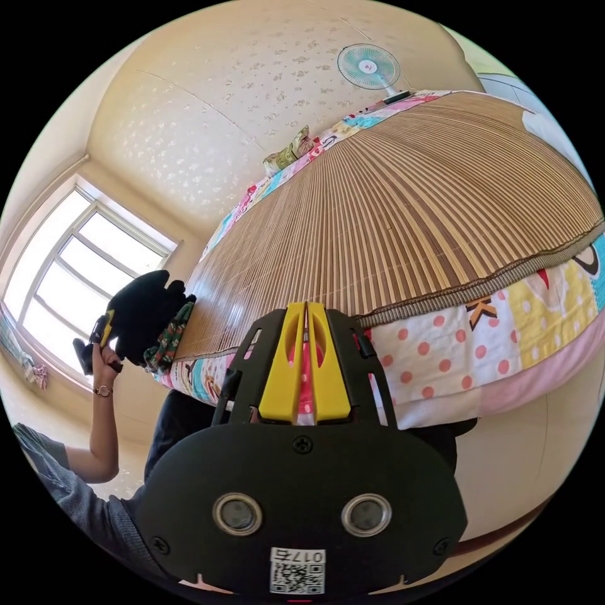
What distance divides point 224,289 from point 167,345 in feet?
1.383

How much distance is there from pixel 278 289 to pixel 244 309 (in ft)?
0.345

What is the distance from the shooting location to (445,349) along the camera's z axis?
11.3 centimetres

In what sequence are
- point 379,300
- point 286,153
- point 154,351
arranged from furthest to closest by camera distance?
point 286,153, point 154,351, point 379,300

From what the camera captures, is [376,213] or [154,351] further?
[154,351]

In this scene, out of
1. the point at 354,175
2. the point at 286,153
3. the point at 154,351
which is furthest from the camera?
the point at 286,153

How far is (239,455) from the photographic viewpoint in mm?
40

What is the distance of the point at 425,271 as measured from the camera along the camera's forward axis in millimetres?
152

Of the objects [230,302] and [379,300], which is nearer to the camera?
[379,300]

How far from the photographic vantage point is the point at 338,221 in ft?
1.017

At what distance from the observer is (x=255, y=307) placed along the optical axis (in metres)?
0.346

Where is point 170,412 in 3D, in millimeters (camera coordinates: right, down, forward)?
(-492, 393, 495)

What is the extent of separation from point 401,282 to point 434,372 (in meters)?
0.095

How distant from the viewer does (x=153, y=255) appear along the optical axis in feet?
6.417

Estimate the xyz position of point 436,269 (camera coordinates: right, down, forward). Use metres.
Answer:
(0.138, -0.040, 0.145)

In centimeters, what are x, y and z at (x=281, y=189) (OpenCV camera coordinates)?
(-10.0, -64.2, 82.4)

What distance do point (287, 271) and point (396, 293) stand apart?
0.725 feet

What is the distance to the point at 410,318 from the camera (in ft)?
0.470

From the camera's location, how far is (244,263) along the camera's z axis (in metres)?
0.576

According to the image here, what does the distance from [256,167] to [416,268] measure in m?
2.084

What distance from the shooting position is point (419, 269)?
158 millimetres

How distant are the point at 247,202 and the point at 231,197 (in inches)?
27.83

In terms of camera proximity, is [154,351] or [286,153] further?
[286,153]
